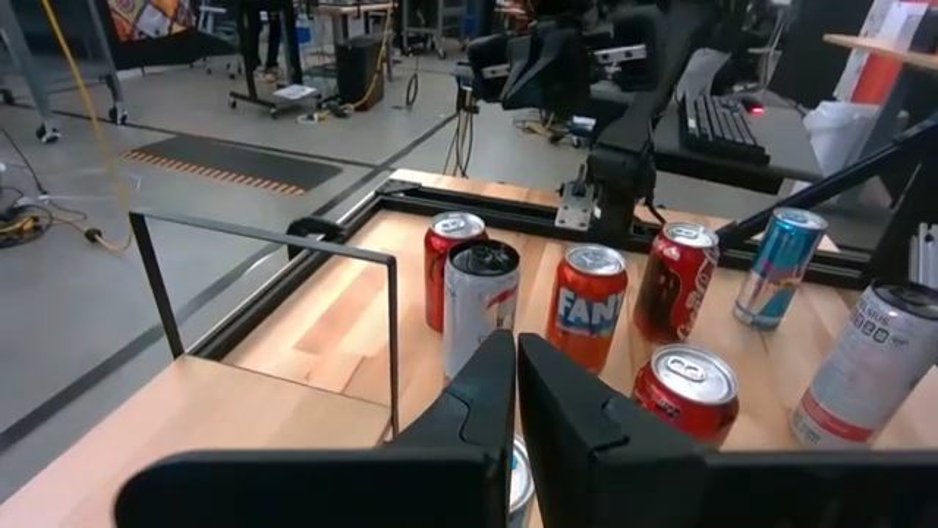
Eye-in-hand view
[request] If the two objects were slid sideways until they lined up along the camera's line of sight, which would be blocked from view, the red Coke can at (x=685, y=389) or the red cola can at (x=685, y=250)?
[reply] the red cola can
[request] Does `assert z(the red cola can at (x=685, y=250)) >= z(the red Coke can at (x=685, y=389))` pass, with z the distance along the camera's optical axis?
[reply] yes
